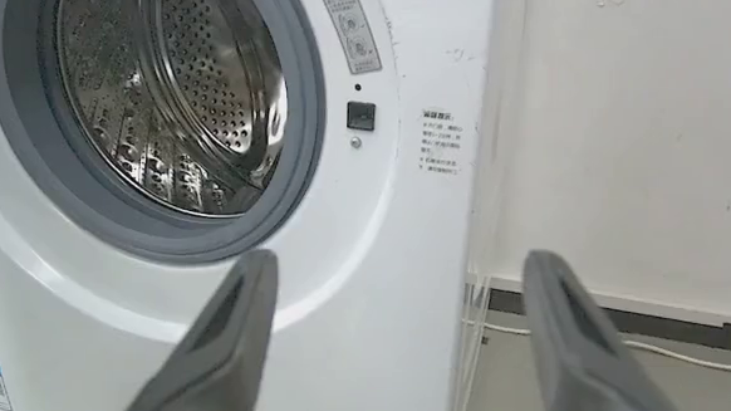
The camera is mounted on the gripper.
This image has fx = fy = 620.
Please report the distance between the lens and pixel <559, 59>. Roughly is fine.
About 36 in from the camera.

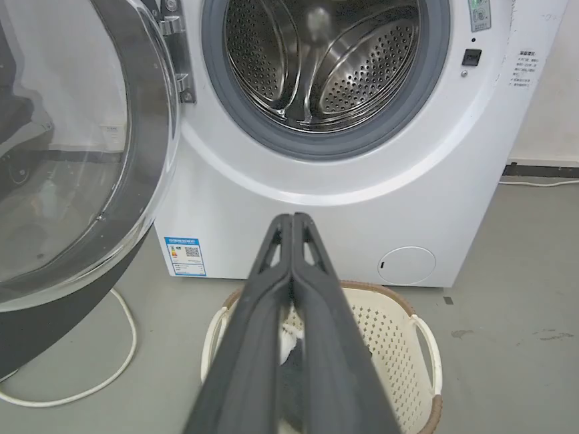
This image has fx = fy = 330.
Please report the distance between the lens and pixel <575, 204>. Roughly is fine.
About 38 in from the camera.

